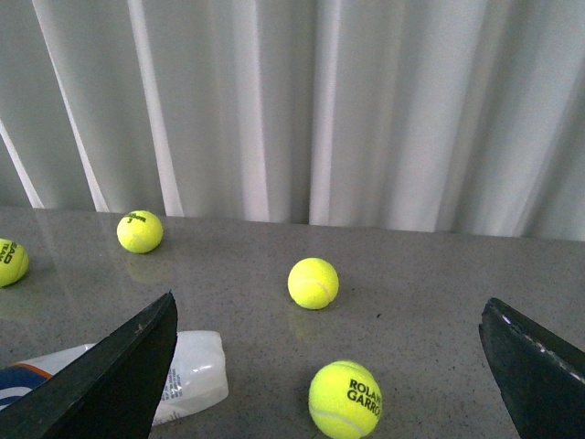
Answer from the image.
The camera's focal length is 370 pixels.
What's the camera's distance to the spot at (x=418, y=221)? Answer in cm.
67.5 cm.

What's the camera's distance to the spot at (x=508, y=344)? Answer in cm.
8.7 cm.

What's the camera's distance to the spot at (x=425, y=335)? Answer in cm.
45.3 cm.

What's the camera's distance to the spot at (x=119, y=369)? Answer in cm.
7.3 cm.

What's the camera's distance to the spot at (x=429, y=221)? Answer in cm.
67.1 cm.

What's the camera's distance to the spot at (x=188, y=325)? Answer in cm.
45.8 cm.

